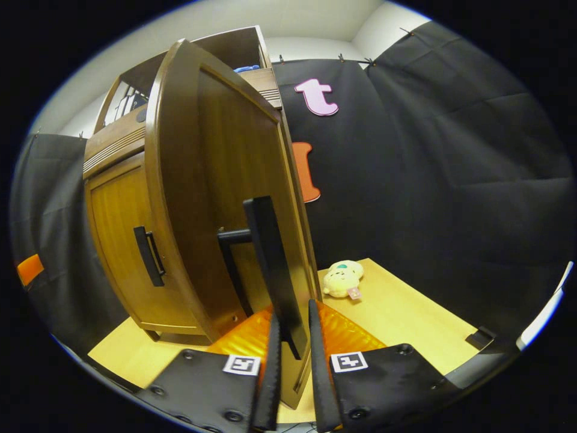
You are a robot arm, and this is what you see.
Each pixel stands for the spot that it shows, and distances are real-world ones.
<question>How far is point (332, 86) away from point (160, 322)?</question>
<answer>53.3 inches.</answer>
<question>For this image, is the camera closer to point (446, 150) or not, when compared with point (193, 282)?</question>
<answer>No.</answer>
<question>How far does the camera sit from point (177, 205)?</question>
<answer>4.0 inches.</answer>
